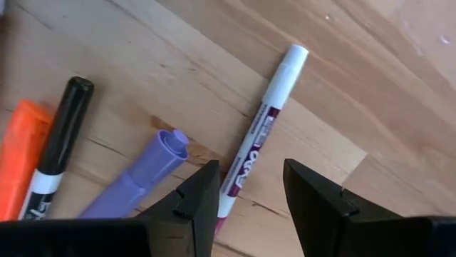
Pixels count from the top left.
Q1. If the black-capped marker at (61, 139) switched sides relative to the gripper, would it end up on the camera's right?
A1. Yes.

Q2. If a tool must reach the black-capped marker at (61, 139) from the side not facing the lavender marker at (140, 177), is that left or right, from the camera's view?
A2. Left.

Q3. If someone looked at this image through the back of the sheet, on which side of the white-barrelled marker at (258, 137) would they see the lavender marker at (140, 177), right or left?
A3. Right.

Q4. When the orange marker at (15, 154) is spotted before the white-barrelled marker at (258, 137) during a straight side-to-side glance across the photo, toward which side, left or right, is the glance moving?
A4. Right.

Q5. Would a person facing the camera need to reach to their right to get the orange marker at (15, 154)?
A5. Yes.

